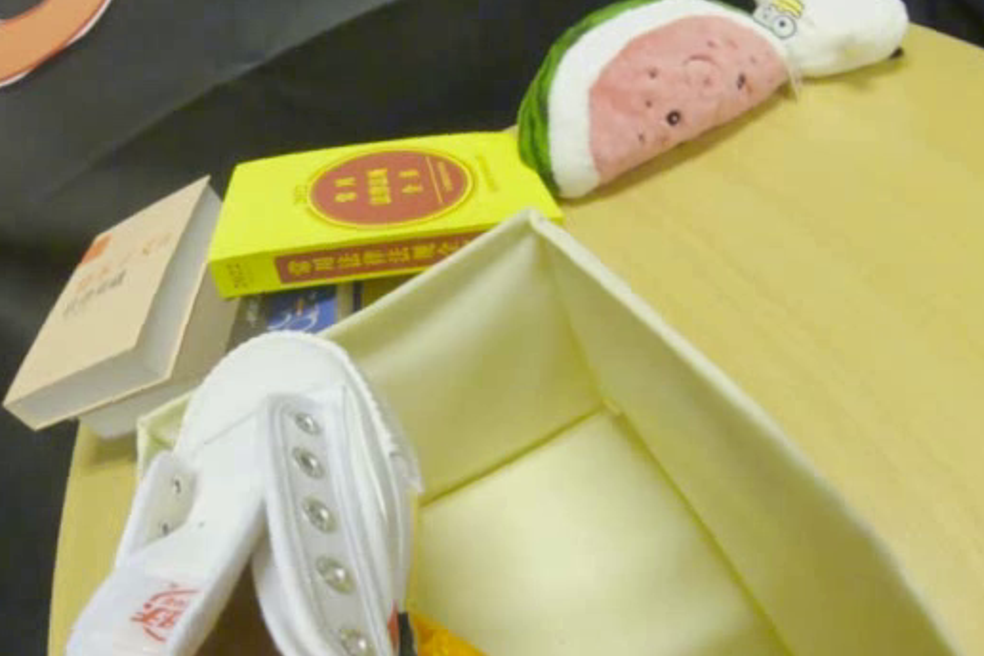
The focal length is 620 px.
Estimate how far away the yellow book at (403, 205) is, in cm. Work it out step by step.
Physical size ≈ 25.9 cm
Opposite edges: (216, 231), (544, 187)
Size in pixels = √((544 - 216)² + (231 - 187)²) = 331 px
Depth = focal length · physical size / size in pixels = 620 · 25.9 / 331 = 48.5 cm
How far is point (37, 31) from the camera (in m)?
0.51
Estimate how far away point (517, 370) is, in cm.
29.0
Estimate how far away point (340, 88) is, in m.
0.65
